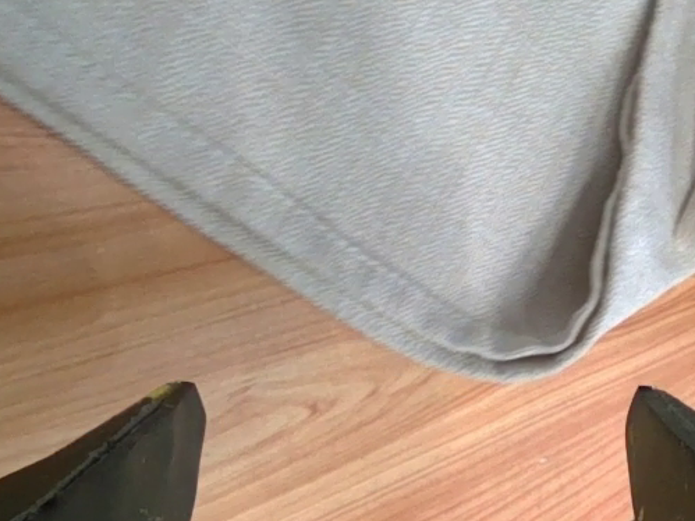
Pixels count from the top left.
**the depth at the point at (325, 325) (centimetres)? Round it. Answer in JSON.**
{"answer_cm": 19}

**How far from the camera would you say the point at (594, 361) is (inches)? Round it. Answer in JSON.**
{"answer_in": 10}

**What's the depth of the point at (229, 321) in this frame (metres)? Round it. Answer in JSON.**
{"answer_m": 0.18}

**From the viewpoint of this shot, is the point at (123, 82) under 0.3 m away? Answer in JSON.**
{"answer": true}

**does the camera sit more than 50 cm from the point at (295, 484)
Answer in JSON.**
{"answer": false}

